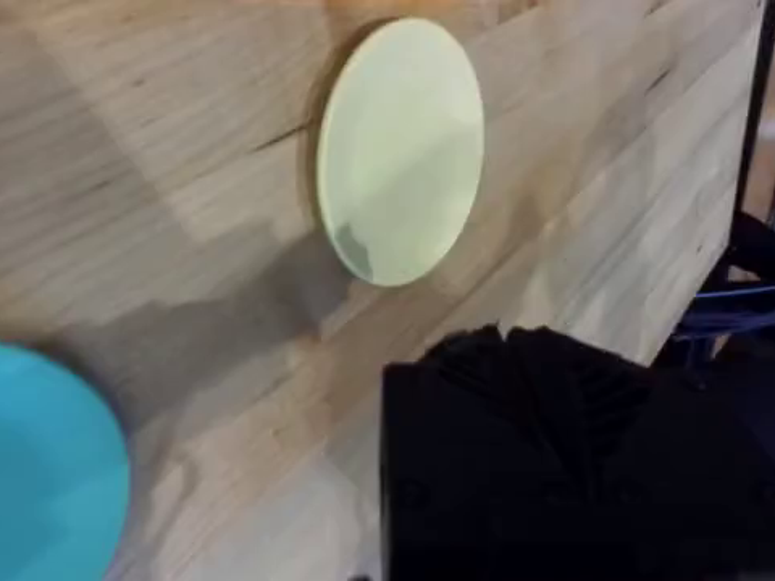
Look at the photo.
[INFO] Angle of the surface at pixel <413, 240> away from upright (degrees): 81°
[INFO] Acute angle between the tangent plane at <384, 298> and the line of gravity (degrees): 90°
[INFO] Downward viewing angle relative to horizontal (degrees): 38°
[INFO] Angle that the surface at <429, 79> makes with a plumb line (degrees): 77°
